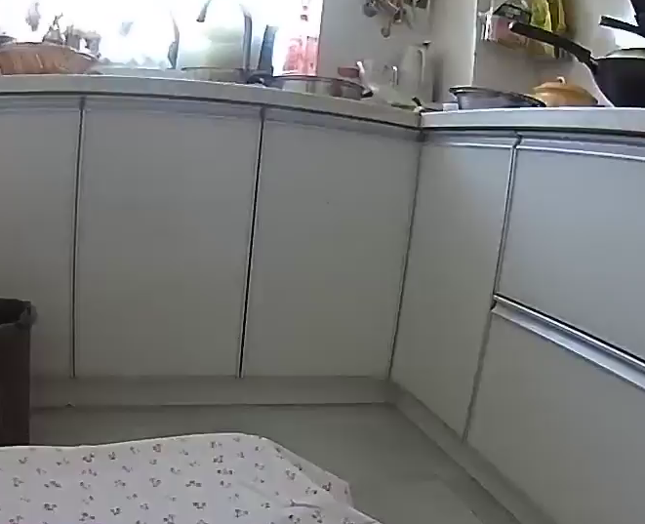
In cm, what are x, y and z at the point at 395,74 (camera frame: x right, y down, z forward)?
(23.8, -60.2, 185.3)

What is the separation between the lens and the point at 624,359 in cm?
83.4

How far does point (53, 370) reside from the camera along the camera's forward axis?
1.278m

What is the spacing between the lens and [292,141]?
1.378 metres

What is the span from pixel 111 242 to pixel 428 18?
1362 millimetres

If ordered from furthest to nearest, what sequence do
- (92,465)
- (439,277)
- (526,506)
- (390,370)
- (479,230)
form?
(390,370) > (439,277) > (479,230) > (526,506) > (92,465)

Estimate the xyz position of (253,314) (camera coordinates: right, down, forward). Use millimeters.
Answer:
(-164, 124, 1418)

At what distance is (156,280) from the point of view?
132.7cm

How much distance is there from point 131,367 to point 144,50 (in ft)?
3.381

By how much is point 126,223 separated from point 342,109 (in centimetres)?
56.0

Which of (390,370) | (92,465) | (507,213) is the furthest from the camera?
(390,370)

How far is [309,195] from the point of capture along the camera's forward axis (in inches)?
55.60

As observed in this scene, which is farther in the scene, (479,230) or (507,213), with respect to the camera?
(479,230)

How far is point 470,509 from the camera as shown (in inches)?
43.36

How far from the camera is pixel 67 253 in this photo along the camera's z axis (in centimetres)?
124.7

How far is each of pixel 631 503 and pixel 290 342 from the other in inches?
35.50

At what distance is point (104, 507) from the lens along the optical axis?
1.712 feet

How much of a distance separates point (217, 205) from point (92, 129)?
32.9 centimetres

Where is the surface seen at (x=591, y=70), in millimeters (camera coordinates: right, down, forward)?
(565, -422, 1139)

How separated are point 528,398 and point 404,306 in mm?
530

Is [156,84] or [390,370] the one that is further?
[390,370]

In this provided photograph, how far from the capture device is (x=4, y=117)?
115.1 cm
